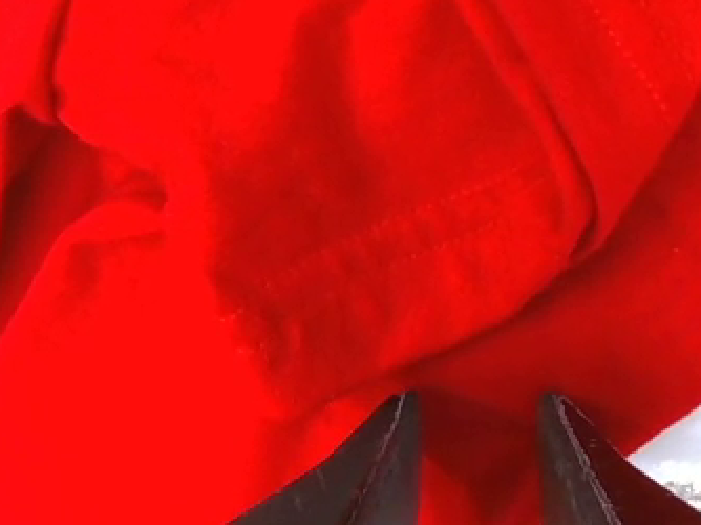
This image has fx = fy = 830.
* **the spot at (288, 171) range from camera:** 13.3 cm
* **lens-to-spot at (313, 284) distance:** 13.8 cm
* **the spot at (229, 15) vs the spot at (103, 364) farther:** The spot at (103, 364)
